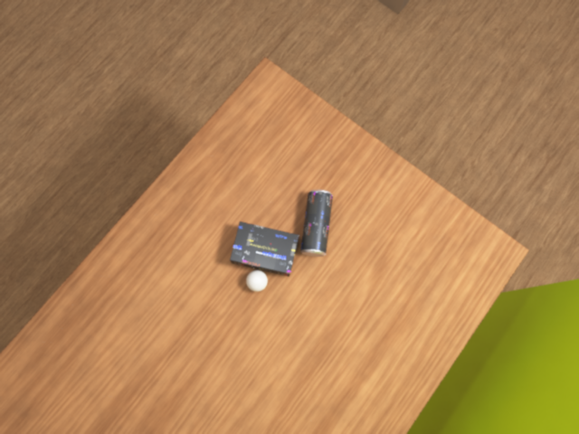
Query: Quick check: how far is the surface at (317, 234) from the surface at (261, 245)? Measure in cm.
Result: Approximately 12 cm.
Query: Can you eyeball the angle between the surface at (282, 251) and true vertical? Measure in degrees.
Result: Approximately 90°.
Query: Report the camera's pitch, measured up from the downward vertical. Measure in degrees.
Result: Approximately 13°.
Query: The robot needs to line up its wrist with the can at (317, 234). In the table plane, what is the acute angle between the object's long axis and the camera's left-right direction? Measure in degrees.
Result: Approximately 82°.
